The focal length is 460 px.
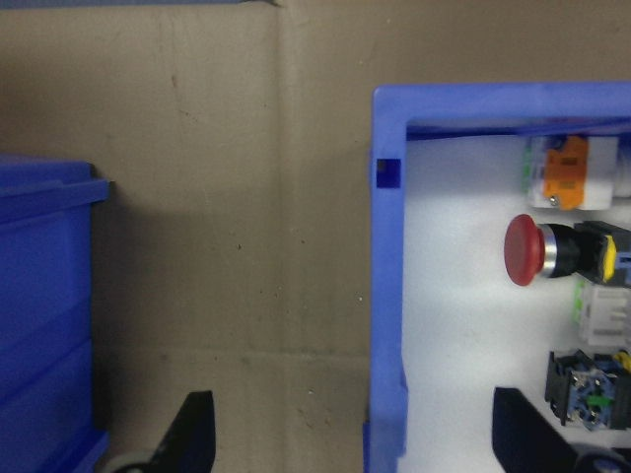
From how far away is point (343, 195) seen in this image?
29.6 cm

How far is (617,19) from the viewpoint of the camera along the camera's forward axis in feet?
0.859

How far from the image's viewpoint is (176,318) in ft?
1.062

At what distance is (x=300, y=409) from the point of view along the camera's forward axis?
0.328 m

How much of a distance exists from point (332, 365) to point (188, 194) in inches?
6.04

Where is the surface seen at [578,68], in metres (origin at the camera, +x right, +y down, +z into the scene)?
(0.153, -0.099, 0.268)

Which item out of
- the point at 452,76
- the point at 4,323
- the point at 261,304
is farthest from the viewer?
the point at 261,304

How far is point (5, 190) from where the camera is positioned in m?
0.217

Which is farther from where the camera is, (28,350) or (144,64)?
(144,64)

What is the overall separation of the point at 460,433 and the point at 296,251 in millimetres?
166

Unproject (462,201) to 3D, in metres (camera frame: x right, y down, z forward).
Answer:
(0.086, -0.021, 0.273)

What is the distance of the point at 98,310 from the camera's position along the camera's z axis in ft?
1.075

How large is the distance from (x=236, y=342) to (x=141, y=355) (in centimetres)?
7.2

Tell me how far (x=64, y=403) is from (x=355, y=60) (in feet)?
0.956

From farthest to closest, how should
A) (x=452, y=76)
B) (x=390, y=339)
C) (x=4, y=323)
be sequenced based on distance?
(x=452, y=76)
(x=4, y=323)
(x=390, y=339)

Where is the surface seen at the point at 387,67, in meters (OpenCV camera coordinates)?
(0.042, -0.103, 0.278)

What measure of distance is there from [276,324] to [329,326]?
0.037m

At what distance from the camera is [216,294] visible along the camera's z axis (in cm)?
31.7

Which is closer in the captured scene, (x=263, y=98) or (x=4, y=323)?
(x=4, y=323)

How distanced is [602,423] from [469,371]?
0.076 metres

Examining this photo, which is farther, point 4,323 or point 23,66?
point 23,66

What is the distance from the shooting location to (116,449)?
1.145ft

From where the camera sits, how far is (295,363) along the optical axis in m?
0.322
